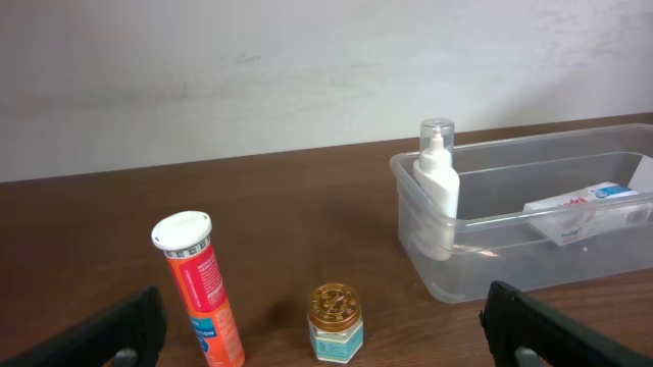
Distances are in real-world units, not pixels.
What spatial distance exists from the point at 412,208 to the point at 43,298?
38.2 centimetres

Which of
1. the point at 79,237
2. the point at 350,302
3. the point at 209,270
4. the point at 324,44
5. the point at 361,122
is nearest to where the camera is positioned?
the point at 209,270

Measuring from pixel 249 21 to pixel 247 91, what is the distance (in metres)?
0.109

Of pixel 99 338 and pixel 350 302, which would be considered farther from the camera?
pixel 350 302

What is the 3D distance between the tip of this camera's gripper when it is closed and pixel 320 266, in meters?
0.264

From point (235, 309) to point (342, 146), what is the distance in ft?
1.292

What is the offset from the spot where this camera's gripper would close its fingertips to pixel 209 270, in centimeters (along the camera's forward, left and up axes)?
(11.1, 7.3, -2.0)

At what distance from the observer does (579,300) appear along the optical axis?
0.969 feet

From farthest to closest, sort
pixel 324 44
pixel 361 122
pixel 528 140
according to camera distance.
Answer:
1. pixel 361 122
2. pixel 324 44
3. pixel 528 140

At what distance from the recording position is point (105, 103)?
1.797 ft

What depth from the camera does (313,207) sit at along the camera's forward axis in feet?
1.494

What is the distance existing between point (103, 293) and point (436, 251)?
332mm

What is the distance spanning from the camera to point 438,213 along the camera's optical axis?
259 millimetres

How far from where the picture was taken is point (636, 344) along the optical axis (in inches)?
10.16

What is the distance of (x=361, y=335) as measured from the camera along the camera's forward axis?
25.8cm

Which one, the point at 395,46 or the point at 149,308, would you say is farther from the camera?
the point at 395,46

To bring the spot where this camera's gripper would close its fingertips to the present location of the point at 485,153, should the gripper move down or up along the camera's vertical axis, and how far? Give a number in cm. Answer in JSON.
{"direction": "up", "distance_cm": 6.8}

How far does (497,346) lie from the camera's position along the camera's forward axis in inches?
3.48

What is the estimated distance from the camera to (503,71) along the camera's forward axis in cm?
61.0

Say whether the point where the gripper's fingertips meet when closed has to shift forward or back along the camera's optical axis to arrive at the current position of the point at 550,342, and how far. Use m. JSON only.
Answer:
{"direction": "back", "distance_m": 0.027}

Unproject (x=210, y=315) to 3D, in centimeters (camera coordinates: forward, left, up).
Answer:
(22.0, 7.8, -8.7)

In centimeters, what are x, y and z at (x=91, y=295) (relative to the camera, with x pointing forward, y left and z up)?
(33.6, 24.2, -11.3)

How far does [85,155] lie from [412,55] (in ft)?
1.988

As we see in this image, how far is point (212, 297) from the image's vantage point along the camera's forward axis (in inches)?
8.43

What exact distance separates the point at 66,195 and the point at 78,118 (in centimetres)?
13.1

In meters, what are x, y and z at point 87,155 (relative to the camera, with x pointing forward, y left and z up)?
(0.586, 0.429, 0.052)

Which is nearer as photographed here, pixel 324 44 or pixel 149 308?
pixel 149 308
